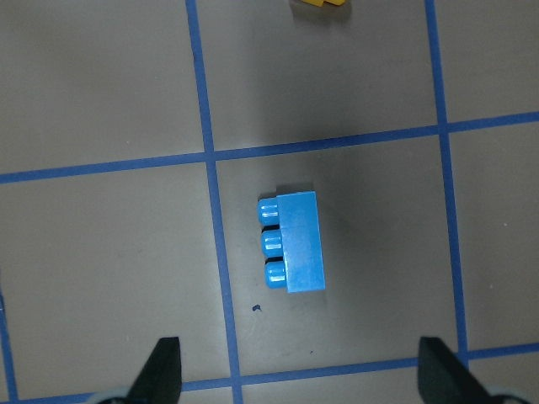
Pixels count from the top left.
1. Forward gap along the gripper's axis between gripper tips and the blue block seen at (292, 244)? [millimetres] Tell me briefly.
Roughly 215mm.
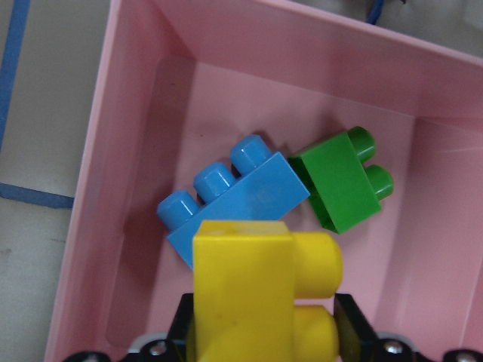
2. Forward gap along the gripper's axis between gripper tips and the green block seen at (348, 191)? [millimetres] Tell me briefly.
Roughly 93mm.
